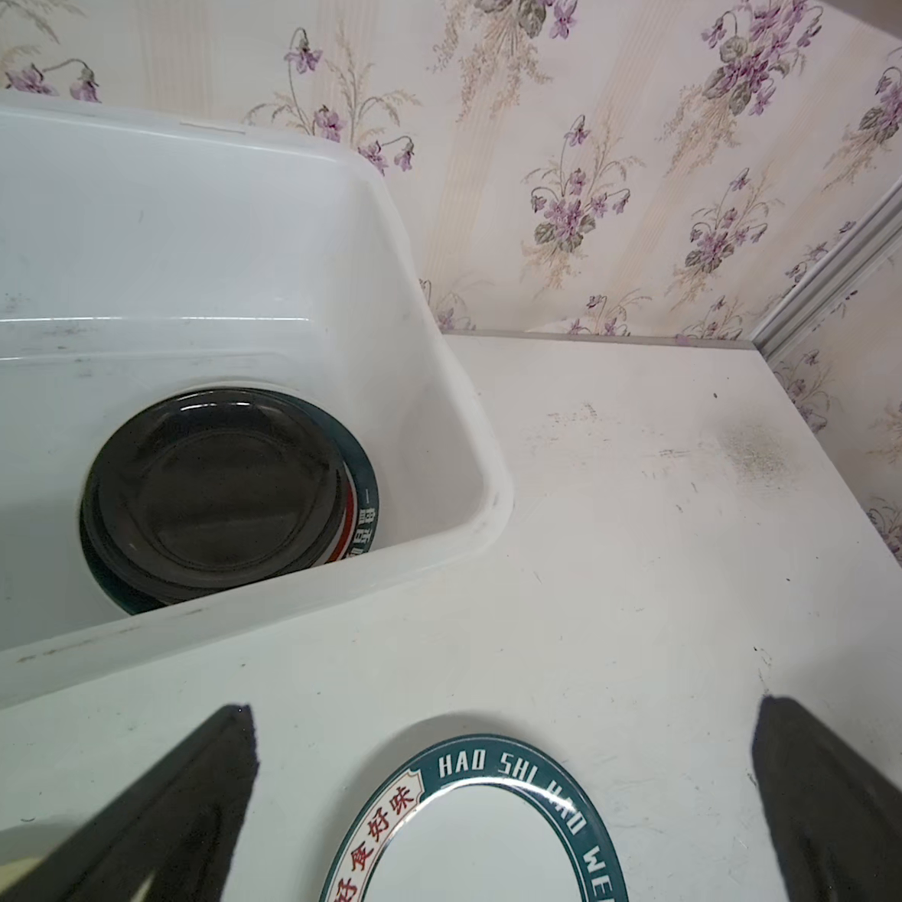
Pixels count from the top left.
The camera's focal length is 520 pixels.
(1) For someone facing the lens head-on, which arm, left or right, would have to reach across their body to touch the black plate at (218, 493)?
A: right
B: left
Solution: B: left
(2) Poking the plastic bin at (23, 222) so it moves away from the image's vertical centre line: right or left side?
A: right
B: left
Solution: A: right
